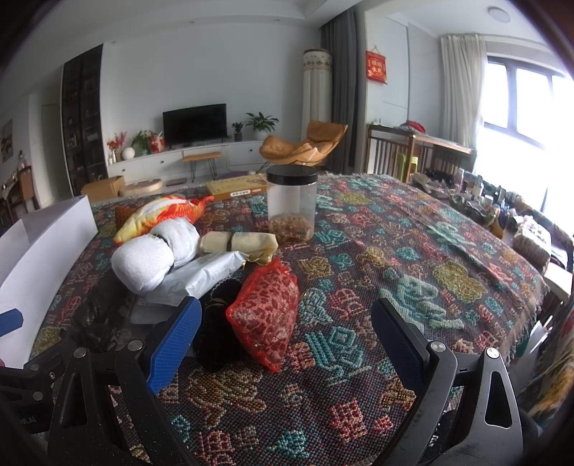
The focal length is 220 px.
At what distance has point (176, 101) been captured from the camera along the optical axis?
2.298m

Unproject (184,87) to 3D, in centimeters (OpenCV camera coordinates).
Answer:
(-131.7, -200.1, 223.7)

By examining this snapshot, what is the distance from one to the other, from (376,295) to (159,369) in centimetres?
26.6

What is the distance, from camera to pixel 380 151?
2.205 m

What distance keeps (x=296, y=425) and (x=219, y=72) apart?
329.3 centimetres

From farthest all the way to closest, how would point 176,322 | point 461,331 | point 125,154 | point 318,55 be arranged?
point 125,154 → point 318,55 → point 461,331 → point 176,322

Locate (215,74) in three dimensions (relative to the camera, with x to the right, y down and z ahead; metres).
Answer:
(-0.915, -2.172, 2.260)

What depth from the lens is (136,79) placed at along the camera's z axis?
1.938 m

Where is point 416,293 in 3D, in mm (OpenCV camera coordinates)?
(184, 78, 261)

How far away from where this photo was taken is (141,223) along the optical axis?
0.267 meters

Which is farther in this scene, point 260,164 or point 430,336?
point 260,164

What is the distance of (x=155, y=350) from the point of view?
0.207ft

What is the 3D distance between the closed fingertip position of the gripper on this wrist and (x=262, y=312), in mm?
56

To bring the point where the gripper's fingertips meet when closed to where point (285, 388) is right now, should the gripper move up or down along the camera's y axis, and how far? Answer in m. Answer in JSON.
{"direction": "down", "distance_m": 0.099}

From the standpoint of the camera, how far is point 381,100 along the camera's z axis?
6.970 feet

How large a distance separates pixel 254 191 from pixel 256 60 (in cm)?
286.4

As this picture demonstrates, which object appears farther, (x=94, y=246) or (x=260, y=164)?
(x=260, y=164)

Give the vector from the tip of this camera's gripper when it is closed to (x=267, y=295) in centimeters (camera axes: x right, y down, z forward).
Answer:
(-1.6, 1.6, 6.8)

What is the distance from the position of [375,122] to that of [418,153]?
2.281 ft

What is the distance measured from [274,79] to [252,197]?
281.0cm

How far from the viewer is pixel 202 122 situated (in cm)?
249.8

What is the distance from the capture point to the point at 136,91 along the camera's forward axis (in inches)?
80.24

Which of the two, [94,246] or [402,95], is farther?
[402,95]

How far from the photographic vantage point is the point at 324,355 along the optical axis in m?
0.197

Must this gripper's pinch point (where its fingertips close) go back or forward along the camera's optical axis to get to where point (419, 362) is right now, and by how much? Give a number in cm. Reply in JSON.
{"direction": "back", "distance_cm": 7.0}

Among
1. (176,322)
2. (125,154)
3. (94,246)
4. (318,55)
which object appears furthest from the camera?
(125,154)

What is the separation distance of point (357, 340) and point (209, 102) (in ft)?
10.224
